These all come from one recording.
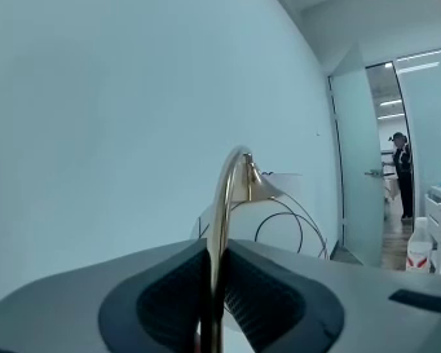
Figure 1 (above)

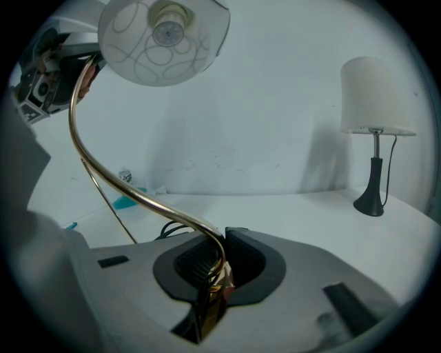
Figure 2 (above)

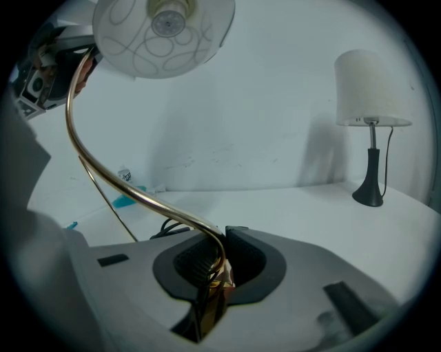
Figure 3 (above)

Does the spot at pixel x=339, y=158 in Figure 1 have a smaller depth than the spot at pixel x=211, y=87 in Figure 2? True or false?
false
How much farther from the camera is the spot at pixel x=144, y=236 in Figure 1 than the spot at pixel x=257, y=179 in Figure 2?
0.075 m
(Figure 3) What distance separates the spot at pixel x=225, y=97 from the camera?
about 0.327 m
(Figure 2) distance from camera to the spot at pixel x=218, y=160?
about 0.393 m
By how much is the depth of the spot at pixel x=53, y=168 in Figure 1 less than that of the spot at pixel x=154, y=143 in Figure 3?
0.190 m
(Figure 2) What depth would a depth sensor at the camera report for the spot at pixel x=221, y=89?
about 0.324 m
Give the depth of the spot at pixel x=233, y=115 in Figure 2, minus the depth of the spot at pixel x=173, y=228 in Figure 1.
-0.161 m
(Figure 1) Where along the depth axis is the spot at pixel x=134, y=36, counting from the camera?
about 0.380 m
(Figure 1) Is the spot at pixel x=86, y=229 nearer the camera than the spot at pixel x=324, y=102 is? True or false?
true
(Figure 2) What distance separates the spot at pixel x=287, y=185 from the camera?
about 0.329 m
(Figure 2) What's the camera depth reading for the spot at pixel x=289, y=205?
about 0.257 m
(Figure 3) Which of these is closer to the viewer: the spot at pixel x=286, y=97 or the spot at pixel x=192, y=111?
the spot at pixel x=286, y=97
